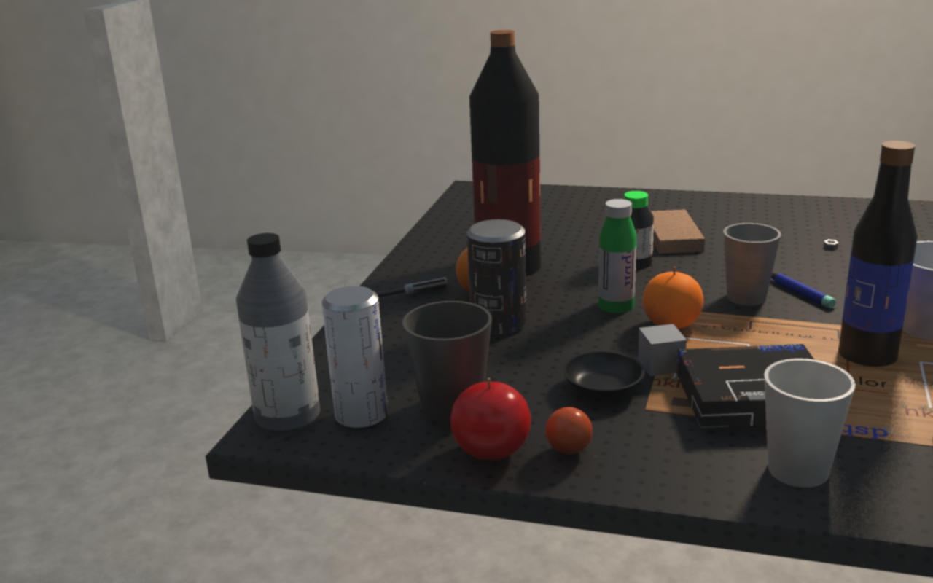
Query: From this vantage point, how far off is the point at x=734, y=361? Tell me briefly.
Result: Seen from the camera, the point at x=734, y=361 lies at a depth of 96.3 cm.
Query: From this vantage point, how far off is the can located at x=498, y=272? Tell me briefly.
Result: Seen from the camera, the can located at x=498, y=272 lies at a depth of 106.7 cm.
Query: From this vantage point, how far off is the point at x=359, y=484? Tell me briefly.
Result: Seen from the camera, the point at x=359, y=484 lies at a depth of 86.8 cm.
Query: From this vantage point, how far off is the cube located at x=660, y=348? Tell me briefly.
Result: Seen from the camera, the cube located at x=660, y=348 lies at a depth of 99.0 cm.
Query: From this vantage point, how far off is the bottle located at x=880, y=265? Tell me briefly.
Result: Seen from the camera, the bottle located at x=880, y=265 lies at a depth of 95.5 cm.
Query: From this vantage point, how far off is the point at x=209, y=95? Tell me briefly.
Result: Seen from the camera, the point at x=209, y=95 lies at a depth of 358.7 cm.
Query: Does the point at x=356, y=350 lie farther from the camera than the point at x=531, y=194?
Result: No
